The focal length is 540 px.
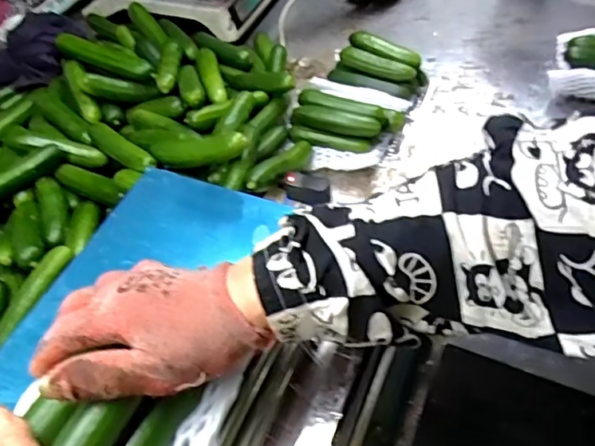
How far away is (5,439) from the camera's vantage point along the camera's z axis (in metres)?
0.279

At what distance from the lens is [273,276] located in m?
0.310

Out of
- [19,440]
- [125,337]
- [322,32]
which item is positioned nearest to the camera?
[19,440]

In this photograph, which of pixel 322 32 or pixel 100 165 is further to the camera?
pixel 322 32

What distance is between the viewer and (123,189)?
2.099 ft

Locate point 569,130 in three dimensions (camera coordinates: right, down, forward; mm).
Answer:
(147, -50, 293)

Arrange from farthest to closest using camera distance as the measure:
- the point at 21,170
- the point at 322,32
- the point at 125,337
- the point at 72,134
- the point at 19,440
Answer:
the point at 322,32, the point at 72,134, the point at 21,170, the point at 125,337, the point at 19,440

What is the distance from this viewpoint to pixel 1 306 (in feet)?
1.939

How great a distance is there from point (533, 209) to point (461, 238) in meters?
0.039

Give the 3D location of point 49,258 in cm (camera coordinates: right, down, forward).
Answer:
(-26.2, 3.8, 57.5)

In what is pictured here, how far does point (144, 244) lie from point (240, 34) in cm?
56.1

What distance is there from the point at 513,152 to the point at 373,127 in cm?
42.0

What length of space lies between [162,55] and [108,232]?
44.3 centimetres

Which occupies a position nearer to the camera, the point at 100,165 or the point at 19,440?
the point at 19,440

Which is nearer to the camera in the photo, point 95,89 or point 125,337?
point 125,337

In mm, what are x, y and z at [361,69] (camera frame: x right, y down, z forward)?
(93, -221, 783)

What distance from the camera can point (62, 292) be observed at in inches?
17.12

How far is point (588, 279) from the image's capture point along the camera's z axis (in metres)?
0.276

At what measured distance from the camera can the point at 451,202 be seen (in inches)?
11.83

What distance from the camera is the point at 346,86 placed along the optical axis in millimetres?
775

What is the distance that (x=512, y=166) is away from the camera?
288mm

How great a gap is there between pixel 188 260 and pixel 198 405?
0.462 ft

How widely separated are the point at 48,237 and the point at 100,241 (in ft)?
0.662
